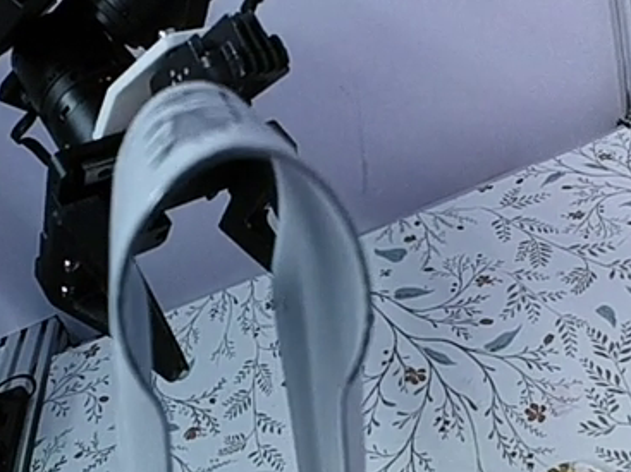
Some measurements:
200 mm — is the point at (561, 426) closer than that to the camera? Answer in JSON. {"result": false}
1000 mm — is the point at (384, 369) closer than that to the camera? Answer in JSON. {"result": true}
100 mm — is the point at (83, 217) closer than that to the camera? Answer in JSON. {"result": false}
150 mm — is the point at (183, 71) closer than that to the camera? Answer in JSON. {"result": false}
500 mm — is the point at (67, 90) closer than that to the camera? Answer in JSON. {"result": true}
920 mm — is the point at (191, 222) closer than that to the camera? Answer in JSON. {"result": true}
